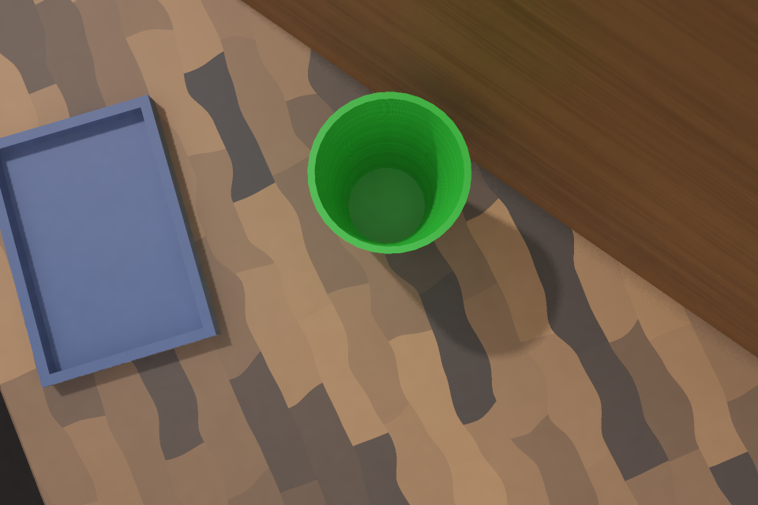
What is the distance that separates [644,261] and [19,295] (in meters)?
0.335

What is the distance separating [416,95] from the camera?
36.5cm

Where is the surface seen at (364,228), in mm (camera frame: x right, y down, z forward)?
(-8, -14, 402)

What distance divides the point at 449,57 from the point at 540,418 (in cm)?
21.1

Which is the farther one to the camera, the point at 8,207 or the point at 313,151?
the point at 8,207

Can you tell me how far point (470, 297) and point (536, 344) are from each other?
0.147 feet

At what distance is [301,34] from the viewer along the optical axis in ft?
1.312

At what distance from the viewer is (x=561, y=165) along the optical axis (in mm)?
322

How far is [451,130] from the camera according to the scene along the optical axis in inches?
12.05

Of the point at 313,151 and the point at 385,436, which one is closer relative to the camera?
the point at 313,151

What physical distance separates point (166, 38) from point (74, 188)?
0.101 m

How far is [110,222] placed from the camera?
0.403 metres

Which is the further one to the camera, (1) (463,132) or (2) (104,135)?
(2) (104,135)

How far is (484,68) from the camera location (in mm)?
279

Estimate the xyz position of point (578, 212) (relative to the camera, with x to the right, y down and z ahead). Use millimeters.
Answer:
(103, -21, 370)

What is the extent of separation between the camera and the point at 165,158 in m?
0.396

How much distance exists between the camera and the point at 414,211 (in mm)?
403
